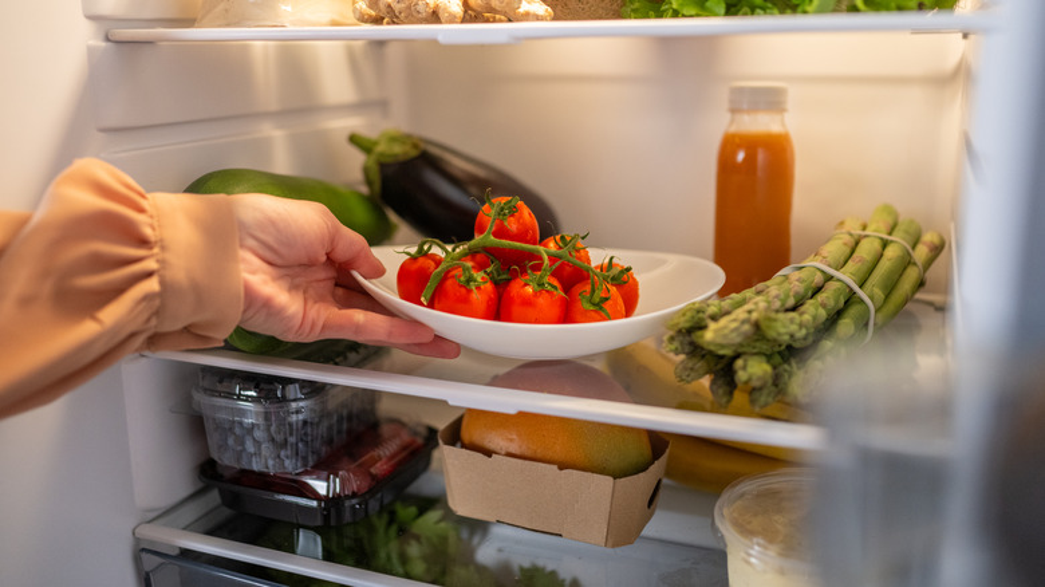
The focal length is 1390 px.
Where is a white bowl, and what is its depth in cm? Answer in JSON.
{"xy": [564, 338], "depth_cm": 83.9}
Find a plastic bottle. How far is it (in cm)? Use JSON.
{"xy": [754, 188], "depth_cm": 97.7}
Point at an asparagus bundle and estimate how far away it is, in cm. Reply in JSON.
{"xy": [804, 311], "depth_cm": 80.8}
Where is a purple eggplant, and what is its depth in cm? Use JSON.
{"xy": [440, 185], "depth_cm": 103.5}
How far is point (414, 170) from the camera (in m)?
1.04
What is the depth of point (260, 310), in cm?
84.4
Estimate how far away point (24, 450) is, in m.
0.89
